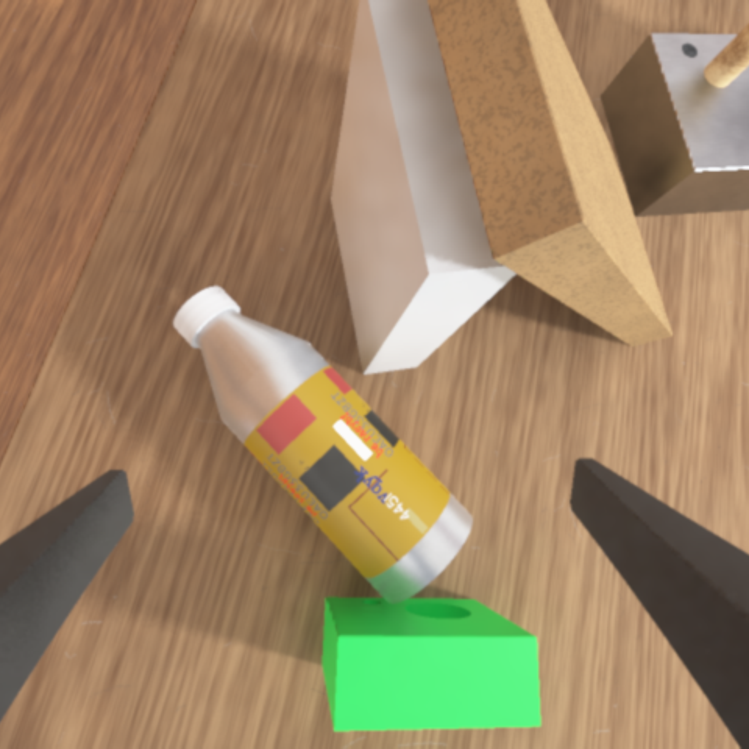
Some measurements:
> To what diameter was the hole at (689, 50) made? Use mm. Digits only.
11
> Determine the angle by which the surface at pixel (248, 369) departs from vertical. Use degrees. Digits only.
64
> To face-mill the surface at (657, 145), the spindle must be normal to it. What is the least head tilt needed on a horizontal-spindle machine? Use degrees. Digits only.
0
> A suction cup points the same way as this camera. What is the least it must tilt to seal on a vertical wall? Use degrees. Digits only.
73
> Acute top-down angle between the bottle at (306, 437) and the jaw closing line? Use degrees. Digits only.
48
